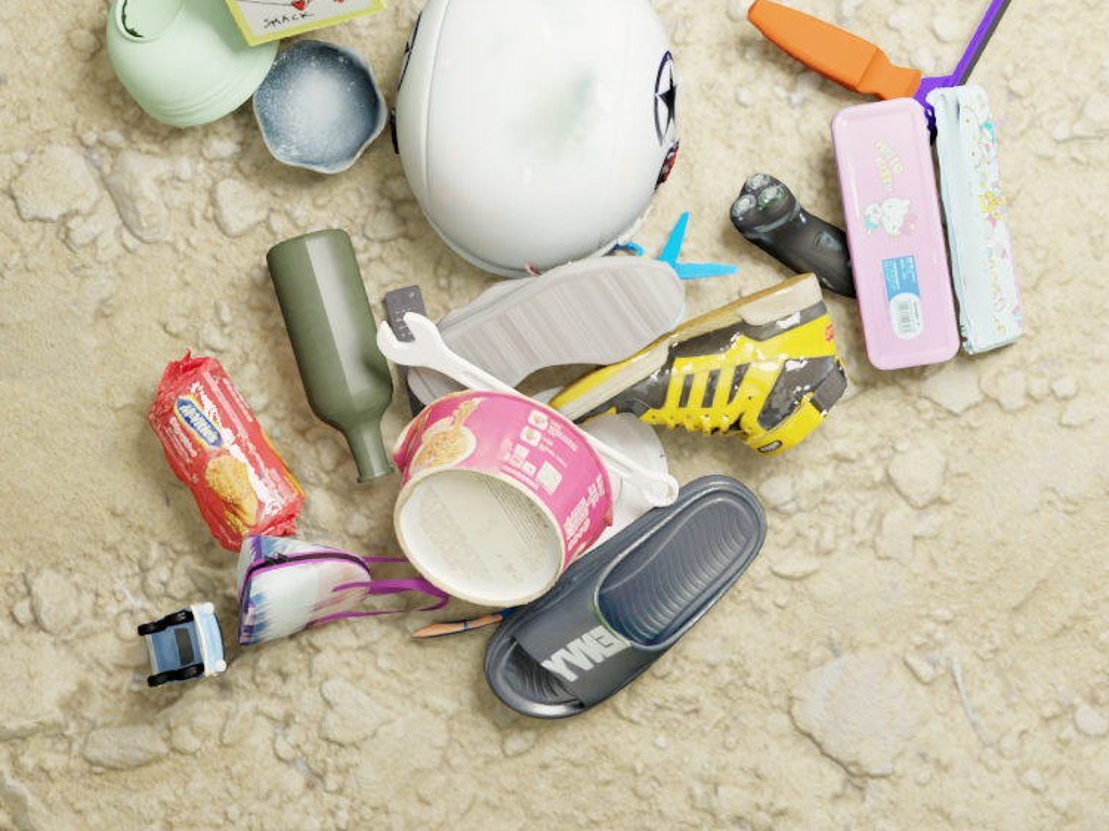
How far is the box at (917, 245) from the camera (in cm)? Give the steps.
Opposite edges: (904, 98), (944, 362)
Physical size parallel to the image plane ≈ 21.3 cm
Apparent size = √((944 − 904)² + (362 − 98)²) = 267 px
Focal length ≈ 1360 px
Distance = focal length × physical size ÷ apparent size = 1360 × 21.3 ÷ 267 = 108.5 cm
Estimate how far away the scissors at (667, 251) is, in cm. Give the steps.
Opposite edges: (612, 251), (738, 269)
Physical size parallel to the image plane ≈ 10.4 cm
Apparent size = √((738 − 612)² + (269 − 251)²) = 127 px
Distance = focal length × physical size ÷ apparent size = 1360 × 10.4 ÷ 127 = 111.4 cm
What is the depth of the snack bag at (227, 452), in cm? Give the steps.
Opposite edges: (170, 361), (285, 535)
Physical size parallel to the image plane ≈ 17.3 cm
Apparent size = √((285 − 170)² + (535 − 361)²) = 209 px
Distance = focal length × physical size ÷ apparent size = 1360 × 17.3 ÷ 209 = 112.6 cm
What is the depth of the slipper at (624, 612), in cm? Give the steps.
Opposite edges: (497, 697), (758, 499)
Physical size parallel to the image plane ≈ 26.3 cm
Apparent size = √((758 − 497)² + (697 − 499)²) = 328 px
Distance = focal length × physical size ÷ apparent size = 1360 × 26.3 ÷ 328 = 109.0 cm
